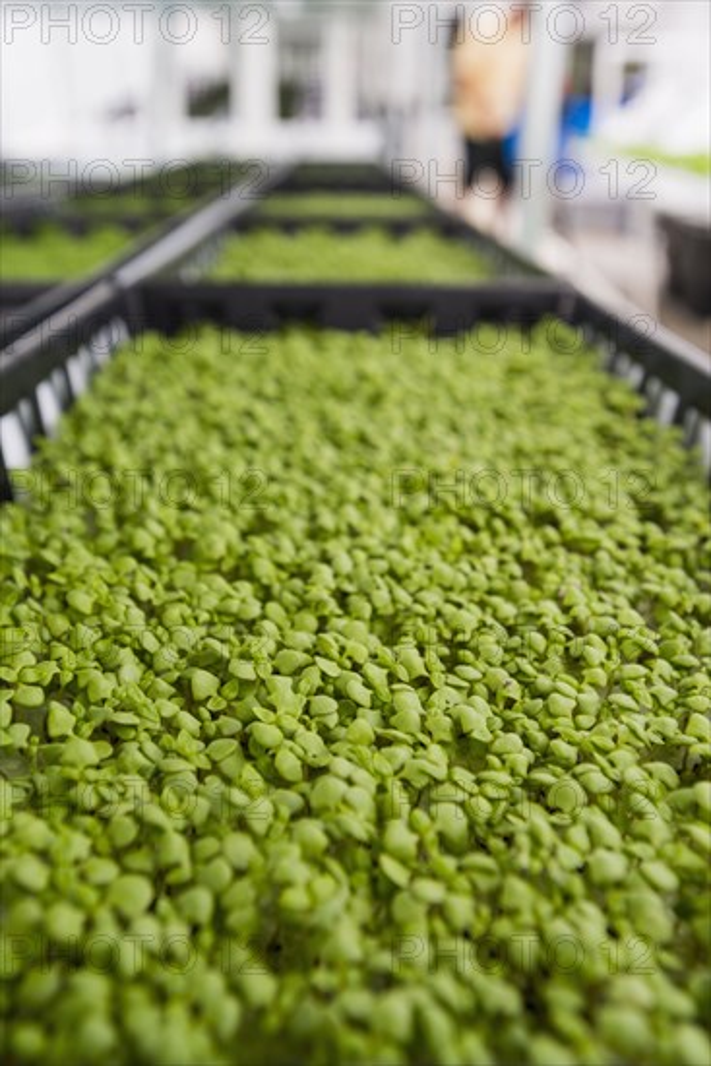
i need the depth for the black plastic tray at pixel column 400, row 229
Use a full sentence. Measured from the camera, the black plastic tray at pixel column 400, row 229 is 56.6 in away.
